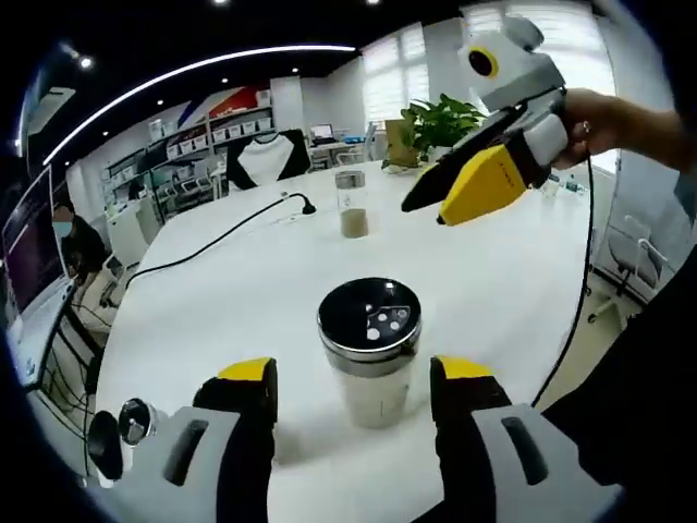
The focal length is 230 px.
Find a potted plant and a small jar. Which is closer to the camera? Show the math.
Potted plant: at (437, 128), depth ~ 78.6 cm
Small jar: at (352, 195), depth ~ 40.9 cm
Comparison: 40.9 < 78.6
Answer: small jar
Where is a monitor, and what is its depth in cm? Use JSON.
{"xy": [320, 131], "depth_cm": 302.8}
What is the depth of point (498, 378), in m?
0.17
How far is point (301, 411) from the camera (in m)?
0.17
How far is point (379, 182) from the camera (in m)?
0.83
